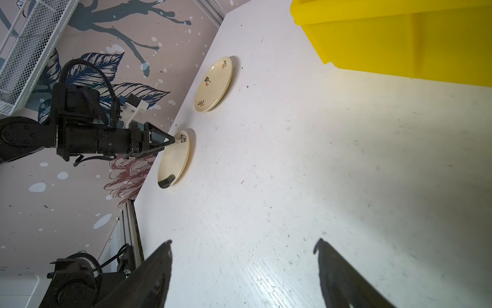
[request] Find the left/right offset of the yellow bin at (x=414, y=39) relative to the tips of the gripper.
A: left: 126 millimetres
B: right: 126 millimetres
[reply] B: right: 126 millimetres
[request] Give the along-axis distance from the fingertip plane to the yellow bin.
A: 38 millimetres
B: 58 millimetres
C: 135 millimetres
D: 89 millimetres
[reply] D: 89 millimetres
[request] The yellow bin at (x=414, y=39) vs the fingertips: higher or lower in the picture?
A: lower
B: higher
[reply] B: higher
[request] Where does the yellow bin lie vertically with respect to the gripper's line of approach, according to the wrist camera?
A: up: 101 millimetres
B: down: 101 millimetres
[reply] A: up: 101 millimetres
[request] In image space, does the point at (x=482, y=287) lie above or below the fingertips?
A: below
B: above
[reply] A: below
